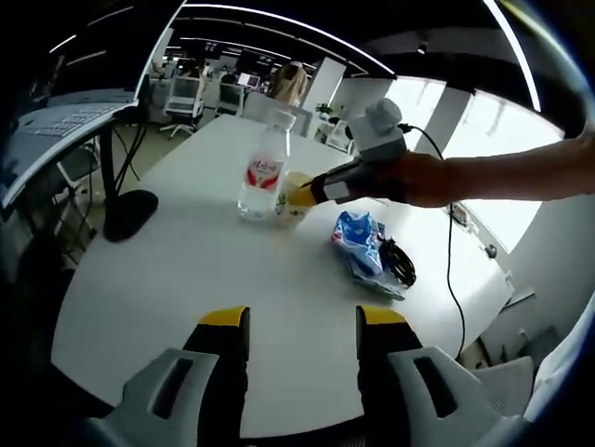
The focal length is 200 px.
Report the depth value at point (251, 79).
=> 2.561 m
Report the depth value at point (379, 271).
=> 0.306 m
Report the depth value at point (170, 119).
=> 2.221 m
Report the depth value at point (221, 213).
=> 0.295 m
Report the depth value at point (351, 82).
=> 4.904 m
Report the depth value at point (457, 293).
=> 0.399 m
